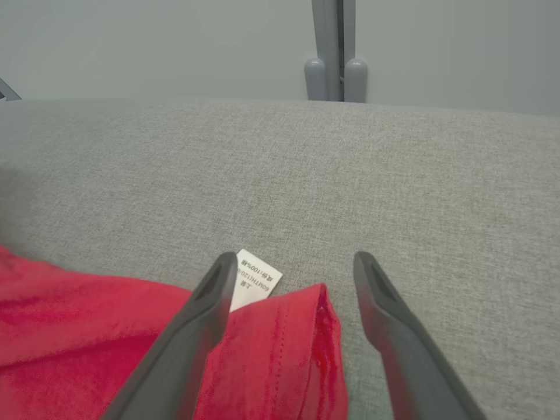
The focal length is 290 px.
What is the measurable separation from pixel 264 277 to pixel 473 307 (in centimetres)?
9.9

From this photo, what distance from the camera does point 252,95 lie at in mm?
621

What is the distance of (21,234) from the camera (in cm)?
20.4

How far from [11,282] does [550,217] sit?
0.291 m

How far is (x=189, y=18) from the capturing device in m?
0.535

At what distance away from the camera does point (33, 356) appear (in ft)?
0.421

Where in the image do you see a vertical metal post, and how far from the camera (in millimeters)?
(335, 40), 489 millimeters

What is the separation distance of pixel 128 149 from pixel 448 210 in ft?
0.800

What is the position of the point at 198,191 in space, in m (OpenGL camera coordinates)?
(-0.055, 0.012, -0.198)

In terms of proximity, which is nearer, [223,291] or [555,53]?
[223,291]

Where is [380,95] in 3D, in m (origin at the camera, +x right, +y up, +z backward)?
(0.179, 0.202, -0.524)

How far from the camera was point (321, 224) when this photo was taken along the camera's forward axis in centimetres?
16.4

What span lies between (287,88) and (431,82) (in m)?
0.255

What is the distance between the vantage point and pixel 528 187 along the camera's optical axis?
6.27 inches

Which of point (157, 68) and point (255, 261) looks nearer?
point (255, 261)

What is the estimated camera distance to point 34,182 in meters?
0.244

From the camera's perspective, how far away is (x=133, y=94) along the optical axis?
72.9 cm

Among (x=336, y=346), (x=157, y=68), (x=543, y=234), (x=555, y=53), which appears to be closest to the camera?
(x=336, y=346)
